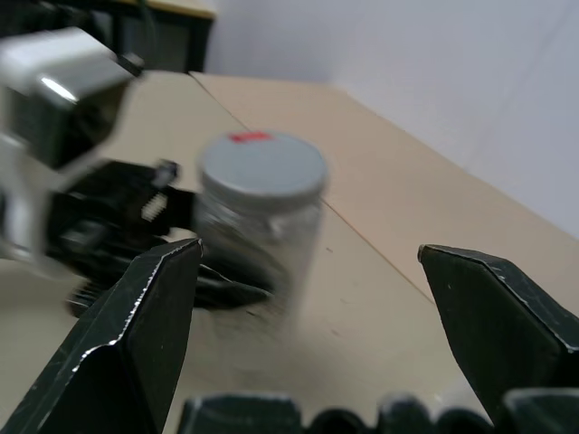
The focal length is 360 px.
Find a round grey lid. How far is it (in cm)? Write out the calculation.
Pixel: (270, 172)
Opposite edges: (200, 171), (327, 171)
Apparent size = 327 − 200 = 127 px
Physical size ≈ 4.7 cm
Depth = focal length × physical size ÷ apparent size = 360 × 4.7 ÷ 127 = 13.3 cm
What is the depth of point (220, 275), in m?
0.151
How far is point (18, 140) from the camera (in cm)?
12.8
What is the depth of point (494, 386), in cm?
7.2
